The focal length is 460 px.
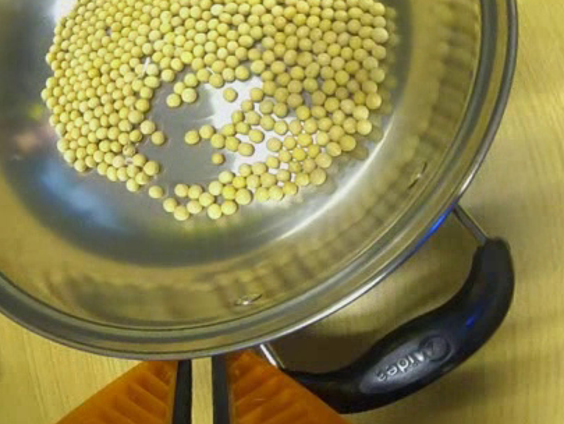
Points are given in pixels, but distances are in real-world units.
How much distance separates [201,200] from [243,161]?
0.026m

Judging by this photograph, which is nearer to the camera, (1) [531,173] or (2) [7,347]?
(1) [531,173]

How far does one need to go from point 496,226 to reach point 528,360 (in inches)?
2.89

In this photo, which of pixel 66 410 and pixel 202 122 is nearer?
pixel 202 122

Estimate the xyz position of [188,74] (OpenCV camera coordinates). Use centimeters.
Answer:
(-4.1, -7.0, 19.0)

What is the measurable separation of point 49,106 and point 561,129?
252mm

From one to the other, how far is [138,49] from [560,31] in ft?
0.703

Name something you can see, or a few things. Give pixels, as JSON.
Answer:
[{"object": "wide steel pot", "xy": [84, 233]}]

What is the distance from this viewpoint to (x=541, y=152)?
17.8cm

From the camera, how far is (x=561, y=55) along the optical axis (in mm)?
176

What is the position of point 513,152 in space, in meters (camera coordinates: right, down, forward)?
(0.106, -0.026, 0.181)

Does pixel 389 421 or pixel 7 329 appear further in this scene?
pixel 7 329

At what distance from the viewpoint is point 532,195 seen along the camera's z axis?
17.8 cm

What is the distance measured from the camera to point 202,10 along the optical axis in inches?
7.34

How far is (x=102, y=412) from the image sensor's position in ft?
0.322

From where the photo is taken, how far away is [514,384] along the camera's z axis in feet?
0.571

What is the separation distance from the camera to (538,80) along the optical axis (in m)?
0.179

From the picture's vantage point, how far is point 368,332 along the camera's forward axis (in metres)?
0.190
